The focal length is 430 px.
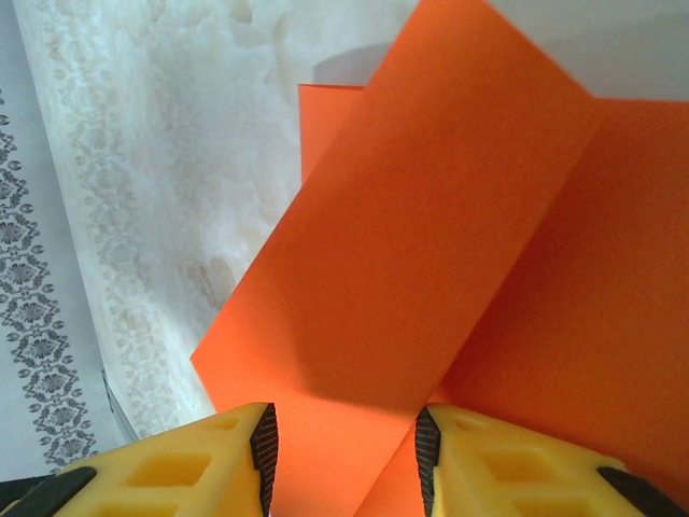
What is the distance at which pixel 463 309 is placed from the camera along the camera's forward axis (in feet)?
0.242

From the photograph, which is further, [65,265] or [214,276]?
[65,265]

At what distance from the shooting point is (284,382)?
9.9 centimetres

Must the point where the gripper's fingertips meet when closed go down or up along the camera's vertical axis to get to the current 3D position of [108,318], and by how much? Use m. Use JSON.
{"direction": "down", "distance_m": 0.028}

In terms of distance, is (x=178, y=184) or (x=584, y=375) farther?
(x=178, y=184)

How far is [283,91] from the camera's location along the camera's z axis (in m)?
0.118

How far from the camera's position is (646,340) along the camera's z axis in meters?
0.061

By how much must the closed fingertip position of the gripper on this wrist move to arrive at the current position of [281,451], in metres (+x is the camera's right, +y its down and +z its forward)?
(-0.017, 0.012, 0.013)

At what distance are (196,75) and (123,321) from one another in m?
0.328

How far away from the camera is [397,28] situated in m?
0.083

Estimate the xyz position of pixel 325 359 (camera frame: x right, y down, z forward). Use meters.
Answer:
(-0.004, 0.021, 0.091)

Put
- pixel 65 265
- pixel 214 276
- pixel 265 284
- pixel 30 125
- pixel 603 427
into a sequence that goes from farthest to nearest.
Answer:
pixel 65 265 → pixel 30 125 → pixel 214 276 → pixel 265 284 → pixel 603 427

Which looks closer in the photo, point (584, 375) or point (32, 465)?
point (584, 375)

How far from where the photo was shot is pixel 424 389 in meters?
0.081

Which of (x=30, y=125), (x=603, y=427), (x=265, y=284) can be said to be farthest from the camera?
(x=30, y=125)

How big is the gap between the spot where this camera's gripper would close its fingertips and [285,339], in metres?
0.023

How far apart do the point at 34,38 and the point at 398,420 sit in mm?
562

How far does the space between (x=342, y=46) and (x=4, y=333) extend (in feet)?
2.347

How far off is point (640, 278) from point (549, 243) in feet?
0.045

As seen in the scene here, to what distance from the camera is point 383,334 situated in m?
0.083

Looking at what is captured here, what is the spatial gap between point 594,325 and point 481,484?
0.099 feet

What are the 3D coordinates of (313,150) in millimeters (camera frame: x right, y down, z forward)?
(-8, -29, 109)

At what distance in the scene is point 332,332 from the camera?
89mm

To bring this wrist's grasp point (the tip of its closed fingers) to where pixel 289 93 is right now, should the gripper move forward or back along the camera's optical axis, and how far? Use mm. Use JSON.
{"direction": "forward", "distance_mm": 23}

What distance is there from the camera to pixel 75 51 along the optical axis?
1.012ft

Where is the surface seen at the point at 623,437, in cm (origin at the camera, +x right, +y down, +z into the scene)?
(4.4, 2.8, 6.6)
